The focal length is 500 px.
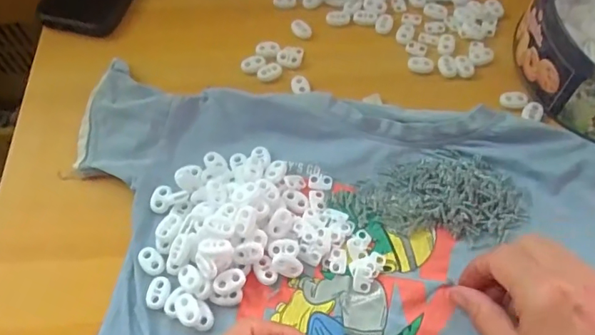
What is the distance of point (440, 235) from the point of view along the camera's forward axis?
14.43 inches

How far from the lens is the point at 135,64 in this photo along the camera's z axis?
0.438 meters

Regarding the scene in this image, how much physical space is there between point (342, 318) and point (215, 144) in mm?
170

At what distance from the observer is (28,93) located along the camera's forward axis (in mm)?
435

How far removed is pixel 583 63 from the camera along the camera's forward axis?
0.359m

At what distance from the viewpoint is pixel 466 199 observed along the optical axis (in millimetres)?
367

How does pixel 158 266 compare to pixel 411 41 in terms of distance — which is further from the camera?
pixel 411 41

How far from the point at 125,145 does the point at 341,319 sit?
8.70 inches

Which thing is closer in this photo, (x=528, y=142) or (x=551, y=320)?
(x=551, y=320)

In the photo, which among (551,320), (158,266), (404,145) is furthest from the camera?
(404,145)

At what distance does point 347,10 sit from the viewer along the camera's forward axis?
18.52 inches

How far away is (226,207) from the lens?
361 mm

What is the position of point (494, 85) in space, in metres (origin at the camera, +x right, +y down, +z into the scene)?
(0.172, -0.071, 0.431)

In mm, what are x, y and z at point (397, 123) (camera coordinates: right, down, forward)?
(79, -35, 396)

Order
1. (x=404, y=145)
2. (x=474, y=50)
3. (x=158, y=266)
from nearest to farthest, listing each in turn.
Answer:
(x=158, y=266) → (x=404, y=145) → (x=474, y=50)

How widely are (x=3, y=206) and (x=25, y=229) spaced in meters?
0.028

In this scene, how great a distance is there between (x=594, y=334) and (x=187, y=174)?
0.287 m

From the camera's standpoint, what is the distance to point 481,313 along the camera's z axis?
12.27 inches

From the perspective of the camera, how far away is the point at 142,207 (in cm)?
37.9

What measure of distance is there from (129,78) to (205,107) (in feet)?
0.252

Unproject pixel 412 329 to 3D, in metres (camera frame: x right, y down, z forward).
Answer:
(0.078, 0.110, 0.336)

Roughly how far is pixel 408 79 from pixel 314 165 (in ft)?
0.392
